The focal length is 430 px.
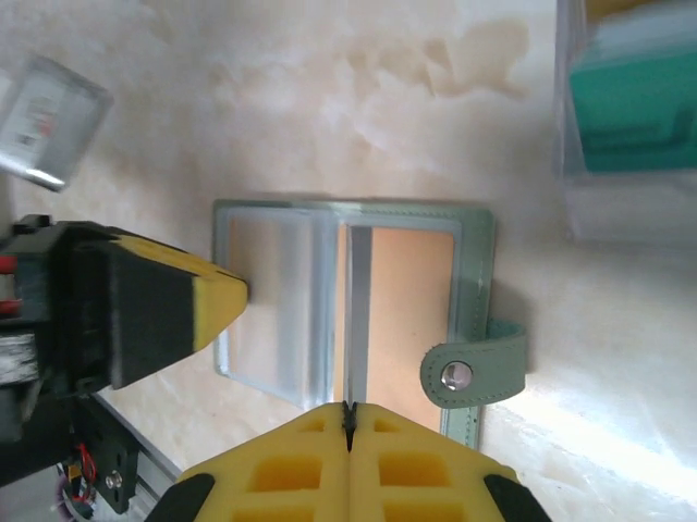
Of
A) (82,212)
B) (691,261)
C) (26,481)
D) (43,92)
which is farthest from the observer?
(26,481)

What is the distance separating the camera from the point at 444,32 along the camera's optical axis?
16.2 centimetres

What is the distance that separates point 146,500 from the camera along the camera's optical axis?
1.097 feet

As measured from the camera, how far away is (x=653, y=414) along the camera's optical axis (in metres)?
0.136

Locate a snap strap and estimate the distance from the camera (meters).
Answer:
(474, 372), 0.141 meters

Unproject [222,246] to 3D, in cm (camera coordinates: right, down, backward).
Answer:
(-7.3, -1.1, -24.8)

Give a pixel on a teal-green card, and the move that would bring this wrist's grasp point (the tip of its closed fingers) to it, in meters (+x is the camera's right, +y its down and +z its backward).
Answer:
(637, 120), offset (0.067, -0.070, -0.006)

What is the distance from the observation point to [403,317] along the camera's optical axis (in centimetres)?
18.3

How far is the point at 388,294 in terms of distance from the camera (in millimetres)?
187

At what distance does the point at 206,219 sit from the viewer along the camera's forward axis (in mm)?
256

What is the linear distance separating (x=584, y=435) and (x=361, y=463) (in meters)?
0.119

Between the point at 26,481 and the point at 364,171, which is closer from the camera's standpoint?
the point at 364,171

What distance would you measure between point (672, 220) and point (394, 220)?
96 mm

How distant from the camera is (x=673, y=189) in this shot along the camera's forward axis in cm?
12.8

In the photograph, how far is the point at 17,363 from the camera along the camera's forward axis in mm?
140

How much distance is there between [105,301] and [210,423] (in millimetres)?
135

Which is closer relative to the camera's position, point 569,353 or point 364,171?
point 569,353

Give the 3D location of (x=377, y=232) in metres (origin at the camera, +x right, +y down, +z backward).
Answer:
(0.013, -0.015, -0.188)

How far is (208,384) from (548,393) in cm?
20.1
